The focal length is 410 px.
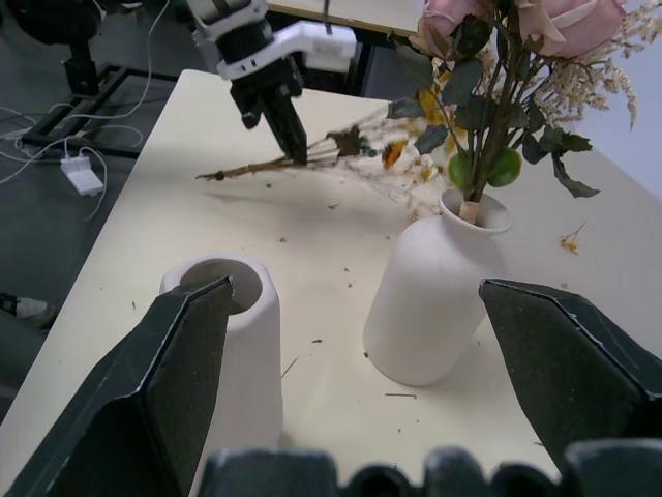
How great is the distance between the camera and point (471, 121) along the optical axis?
0.814 ft

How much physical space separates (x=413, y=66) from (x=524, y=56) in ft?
0.209

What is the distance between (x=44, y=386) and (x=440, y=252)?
264 mm

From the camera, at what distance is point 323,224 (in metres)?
0.444

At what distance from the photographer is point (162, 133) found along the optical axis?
521 millimetres

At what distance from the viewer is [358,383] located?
1.000ft

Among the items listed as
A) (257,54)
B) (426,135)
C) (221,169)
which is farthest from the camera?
(221,169)

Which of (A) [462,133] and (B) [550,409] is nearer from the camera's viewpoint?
(B) [550,409]

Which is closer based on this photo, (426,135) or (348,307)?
(426,135)

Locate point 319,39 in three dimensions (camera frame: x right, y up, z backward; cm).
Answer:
(-0.6, 17.3, -33.7)

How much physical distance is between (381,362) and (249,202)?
0.230 m

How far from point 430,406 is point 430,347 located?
0.054m

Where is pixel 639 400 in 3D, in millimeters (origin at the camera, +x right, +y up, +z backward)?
(46, -22, -59)

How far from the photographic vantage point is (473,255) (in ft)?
0.822

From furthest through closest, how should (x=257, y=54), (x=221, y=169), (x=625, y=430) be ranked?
(x=221, y=169)
(x=257, y=54)
(x=625, y=430)

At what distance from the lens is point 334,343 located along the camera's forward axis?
0.328 m

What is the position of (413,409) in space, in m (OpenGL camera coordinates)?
(0.064, -0.118, -0.298)

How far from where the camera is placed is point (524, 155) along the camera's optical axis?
10.12 inches

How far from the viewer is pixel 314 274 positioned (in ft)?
1.250

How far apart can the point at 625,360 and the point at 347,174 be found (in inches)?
19.18

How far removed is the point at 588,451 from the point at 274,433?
0.217 m

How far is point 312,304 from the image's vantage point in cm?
35.2

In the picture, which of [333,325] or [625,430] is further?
[333,325]
